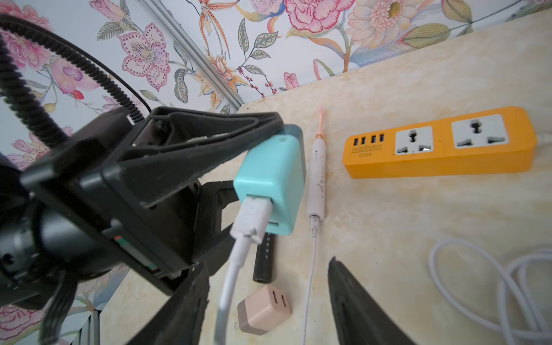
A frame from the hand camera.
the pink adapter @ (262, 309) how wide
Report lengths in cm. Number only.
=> 5.8
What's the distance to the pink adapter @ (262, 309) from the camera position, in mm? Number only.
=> 197
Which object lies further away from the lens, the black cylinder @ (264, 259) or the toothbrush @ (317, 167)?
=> toothbrush
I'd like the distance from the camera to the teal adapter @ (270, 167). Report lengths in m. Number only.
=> 0.087
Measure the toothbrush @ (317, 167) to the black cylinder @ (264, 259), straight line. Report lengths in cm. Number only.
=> 14.5
